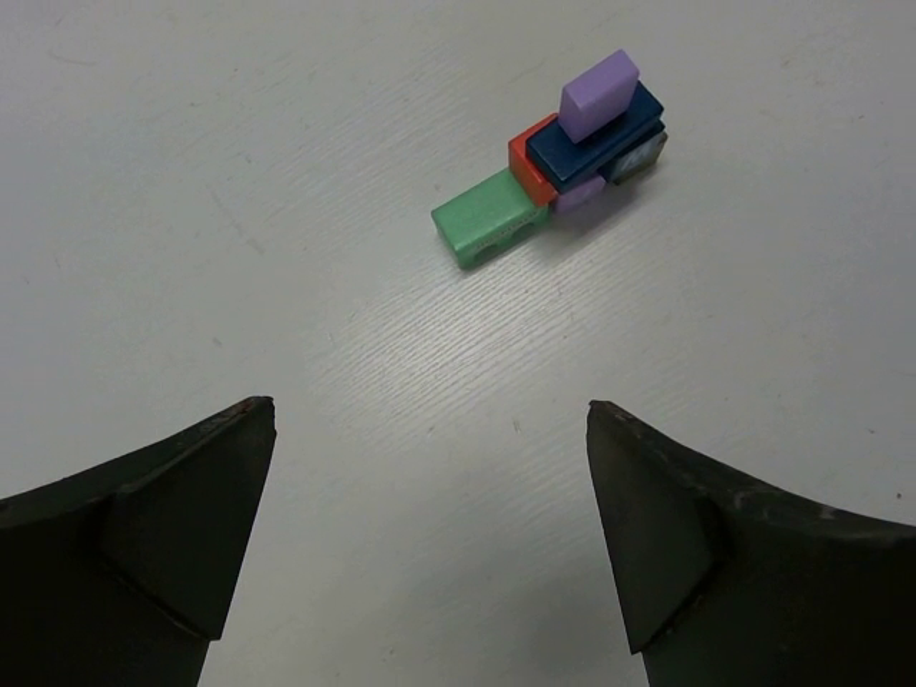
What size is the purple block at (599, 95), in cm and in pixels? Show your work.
Actual size ≈ 3.8 cm
Edges: (560, 122), (637, 70)
Size in the image = sqrt((637 - 560)^2 + (122 - 70)^2) = 93 px
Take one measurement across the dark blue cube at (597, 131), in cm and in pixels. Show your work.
Actual size ≈ 6.1 cm
Edges: (541, 169), (651, 96)
Size in the image = sqrt((651 - 541)^2 + (169 - 96)^2) = 132 px
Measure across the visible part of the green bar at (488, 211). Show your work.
Actual size ≈ 4.2 cm
Edges: (474, 186), (509, 247)
Size in the image = sqrt((509 - 474)^2 + (247 - 186)^2) = 70 px
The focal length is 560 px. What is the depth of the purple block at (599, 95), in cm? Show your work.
Distance = focal length * actual size / size in the image = 560 * 3.8 / 93 = 22.9 cm
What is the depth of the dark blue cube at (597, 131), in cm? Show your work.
Distance = focal length * actual size / size in the image = 560 * 6.1 / 132 = 25.9 cm
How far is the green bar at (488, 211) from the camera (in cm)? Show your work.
Distance = focal length * actual size / size in the image = 560 * 4.2 / 70 = 33.6 cm
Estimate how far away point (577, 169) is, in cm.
26.1
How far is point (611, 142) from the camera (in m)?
0.260
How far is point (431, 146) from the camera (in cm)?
35.0
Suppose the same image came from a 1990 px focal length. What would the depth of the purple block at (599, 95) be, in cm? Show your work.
Distance = focal length * actual size / size in the image = 1990 * 3.8 / 93 = 81.3 cm
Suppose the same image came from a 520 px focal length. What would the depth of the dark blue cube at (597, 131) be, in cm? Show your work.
Distance = focal length * actual size / size in the image = 520 * 6.1 / 132 = 24.0 cm
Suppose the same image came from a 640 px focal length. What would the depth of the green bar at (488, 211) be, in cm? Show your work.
Distance = focal length * actual size / size in the image = 640 * 4.2 / 70 = 38.4 cm
